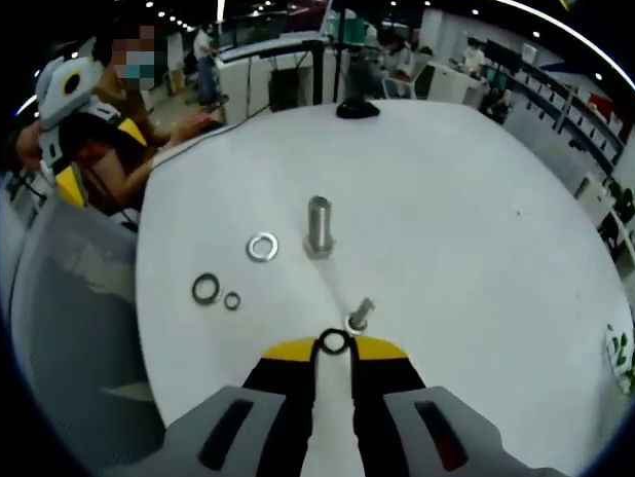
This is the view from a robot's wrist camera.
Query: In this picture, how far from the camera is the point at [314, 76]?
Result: 61.2 centimetres.
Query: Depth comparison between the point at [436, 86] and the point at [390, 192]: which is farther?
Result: The point at [436, 86].
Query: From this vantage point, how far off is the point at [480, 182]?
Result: 31.7 centimetres.
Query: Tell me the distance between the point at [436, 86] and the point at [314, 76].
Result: 269.7 centimetres.
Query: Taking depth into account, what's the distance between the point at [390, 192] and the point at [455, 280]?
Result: 14.6 centimetres.
